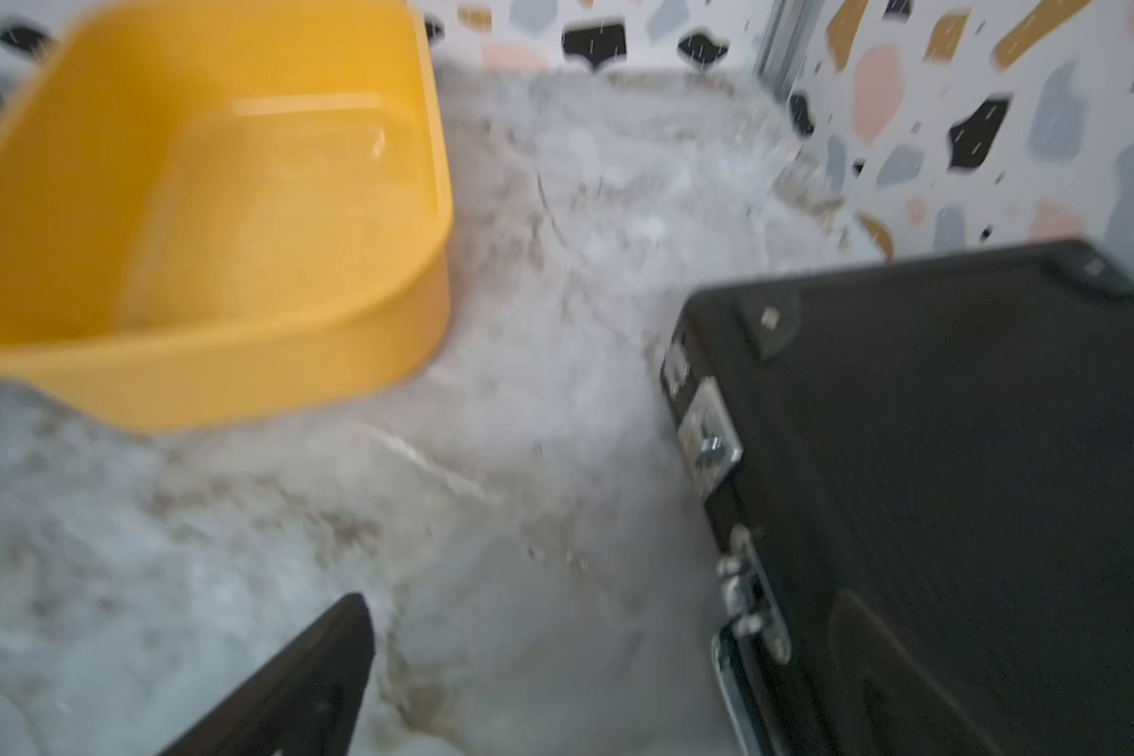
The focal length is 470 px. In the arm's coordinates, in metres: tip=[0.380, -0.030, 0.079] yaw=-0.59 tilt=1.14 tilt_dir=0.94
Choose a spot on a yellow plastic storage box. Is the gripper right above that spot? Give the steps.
Yellow plastic storage box: pixel (196, 212)
Spot straight below the gripper: (585, 670)
Offset right in the image ≈ -0.206 m
Offset up in the image ≈ 0.178 m
Image right, in the arm's axes = (cos(yaw), sin(yaw)) = (cos(-0.59), sin(-0.59)) = (0.831, -0.556)
Image up, in the arm's axes = (-sin(yaw), cos(yaw)) = (0.556, 0.831)
Move = offset right · image right + offset up · image up = -0.206 · (0.831, -0.556) + 0.178 · (0.556, 0.831) = (-0.072, 0.262) m
New position = tip + move = (0.380, -0.030) + (-0.072, 0.262) = (0.308, 0.232) m
Distance to move = √((-0.072)² + 0.262²) = 0.272 m
Lined up (within 0.02 m)? 0.272 ≥ 0.02, so no
